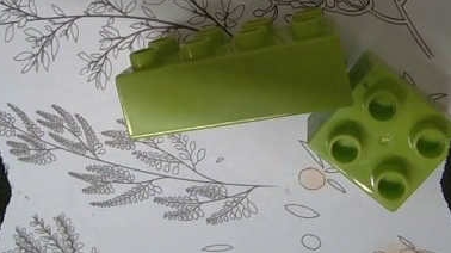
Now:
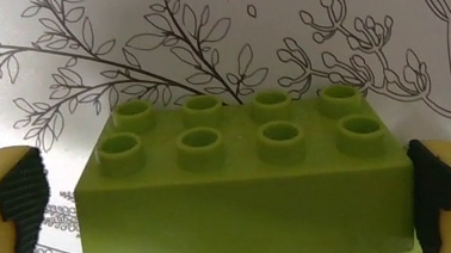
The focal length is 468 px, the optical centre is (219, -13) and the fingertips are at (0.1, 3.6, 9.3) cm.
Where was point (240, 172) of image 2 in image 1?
[224, 55]
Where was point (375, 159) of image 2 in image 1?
[316, 38]
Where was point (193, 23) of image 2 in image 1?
out of view
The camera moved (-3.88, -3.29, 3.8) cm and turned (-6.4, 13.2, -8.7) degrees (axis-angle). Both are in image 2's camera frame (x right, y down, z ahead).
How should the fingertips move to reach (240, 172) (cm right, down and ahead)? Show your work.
In image 1: (224, 55)
Lens distortion: small
Without the rotation = (224, 55) rotated by (6.4, -13.2, 8.7) degrees = (109, -5)
Disparity in y = -5 - 172 = -177 px
Pixels from centre = -5 - (-13) = 8 px
Depth = (focal length * move down - pixels from centre * move ahead) / disparity = (468 * (-3.29) - 8 * 3.8) / (-177) = (-1539.72 - 30.4) / (-177) = -1570.12 / (-177) = 8.9 cm
Right of the camera = (x - centre x) * depth / focal length = (240 - 219) * 8.9 / 468 = 0.4 cm
Down from the camera = (y - centre y) * depth / focal length = (172 - (-13)) * 8.9 / 468 = 3.5 cm
Offset = (right, down, depth) - fingertips = (0.4, 3.5, 8.9) - (0.1, 3.6, 9.3) = (0.3, -0.1, -0.4) cm
Would closing now pinch that exact spot? yes
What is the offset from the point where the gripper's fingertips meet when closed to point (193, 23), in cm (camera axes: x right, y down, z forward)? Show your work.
In image 1: out of view, so can't triangulate
Depth by eye: about 11.2 cm
Right of the camera = (x - centre x) * depth / focal length = (193 - 219) * 11.2 / 468 = -0.6 cm
Down from the camera = (y - centre y) * depth / focal length = (23 - (-13)) * 11.2 / 468 = 0.9 cm
Offset = (right, down, depth) - fingertips = (-0.6, 0.9, 11.2) - (0.1, 3.6, 9.3) = (-0.7, -2.7, 1.9) cm
Would closing now pinch that exact spot? no
